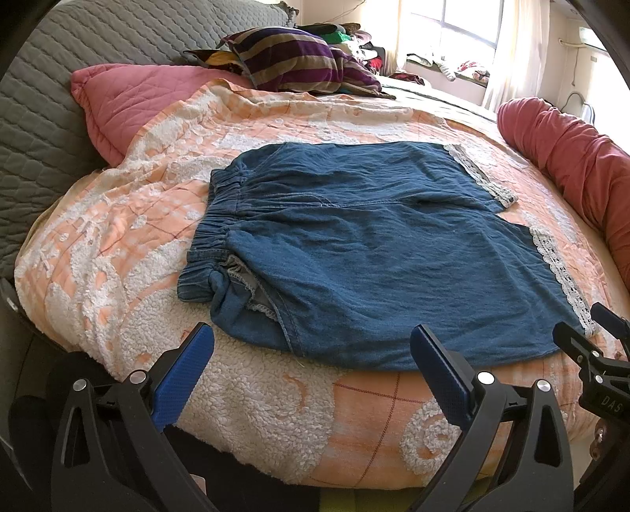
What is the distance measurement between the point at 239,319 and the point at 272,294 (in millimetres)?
29

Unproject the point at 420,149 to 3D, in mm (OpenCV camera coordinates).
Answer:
(204, -209, 391)

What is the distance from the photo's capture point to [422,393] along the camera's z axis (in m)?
0.135

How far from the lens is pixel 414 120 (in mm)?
541

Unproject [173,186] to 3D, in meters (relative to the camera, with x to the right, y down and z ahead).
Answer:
(-0.203, -0.106, 0.300)

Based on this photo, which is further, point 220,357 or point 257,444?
point 220,357

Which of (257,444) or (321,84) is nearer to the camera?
(257,444)

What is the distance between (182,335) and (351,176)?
273 millimetres

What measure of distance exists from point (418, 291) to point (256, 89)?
66.4cm

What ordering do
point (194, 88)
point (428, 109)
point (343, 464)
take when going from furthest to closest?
1. point (428, 109)
2. point (194, 88)
3. point (343, 464)

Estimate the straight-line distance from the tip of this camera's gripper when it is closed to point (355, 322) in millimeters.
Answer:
37

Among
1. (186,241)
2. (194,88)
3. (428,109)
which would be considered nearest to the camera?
(186,241)

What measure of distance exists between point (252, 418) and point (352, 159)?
35.1 centimetres

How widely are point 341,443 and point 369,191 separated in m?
0.269

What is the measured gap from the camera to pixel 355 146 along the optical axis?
0.396 m

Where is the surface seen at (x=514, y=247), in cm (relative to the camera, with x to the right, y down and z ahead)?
(26.8, -1.6, 23.9)

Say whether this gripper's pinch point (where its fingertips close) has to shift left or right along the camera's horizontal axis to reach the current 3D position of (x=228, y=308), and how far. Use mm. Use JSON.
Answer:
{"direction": "left", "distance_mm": 57}

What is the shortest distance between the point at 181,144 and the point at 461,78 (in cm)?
301.0

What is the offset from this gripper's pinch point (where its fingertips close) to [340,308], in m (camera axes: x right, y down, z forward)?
(0.018, -0.002, 0.027)

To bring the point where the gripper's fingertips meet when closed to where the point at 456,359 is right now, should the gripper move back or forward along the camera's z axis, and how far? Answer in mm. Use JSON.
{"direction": "back", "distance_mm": 56}

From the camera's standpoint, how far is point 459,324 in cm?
16.4

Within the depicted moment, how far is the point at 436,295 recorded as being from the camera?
0.185 m

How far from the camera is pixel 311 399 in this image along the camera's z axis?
0.138 meters

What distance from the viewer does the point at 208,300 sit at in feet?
0.558

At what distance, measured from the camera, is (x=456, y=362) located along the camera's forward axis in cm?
7.3

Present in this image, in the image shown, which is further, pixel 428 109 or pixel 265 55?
pixel 428 109

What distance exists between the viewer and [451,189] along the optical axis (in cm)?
31.6
